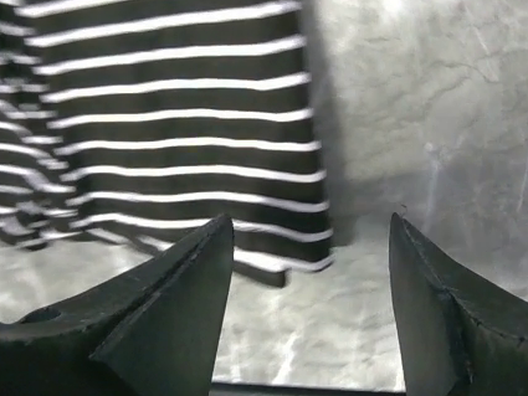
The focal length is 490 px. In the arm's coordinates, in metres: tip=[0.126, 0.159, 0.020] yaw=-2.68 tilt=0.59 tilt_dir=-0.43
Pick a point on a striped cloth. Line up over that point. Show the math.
Striped cloth: at (113, 76)
Where the gripper would land: (322, 215)
Error right in the image: about -0.077 m
Error up in the image: about 0.040 m
Image right, in the arm's axes = (cos(yaw), sin(yaw)) = (cos(-2.68), sin(-2.68)) = (-0.895, -0.445)
Image up, in the arm's axes = (-sin(yaw), cos(yaw)) = (0.445, -0.895)
Move = error right * image right + error up * image up = -0.077 * (-0.895, -0.445) + 0.040 * (0.445, -0.895) = (0.087, -0.002) m
New position = tip + move = (0.126, 0.159) + (0.087, -0.002) = (0.213, 0.157) m
Length of the move = sqrt(0.087^2 + (-0.002)^2) = 0.087 m
Lined up before the move (within 0.02 m)? 0.087 >= 0.02, so no
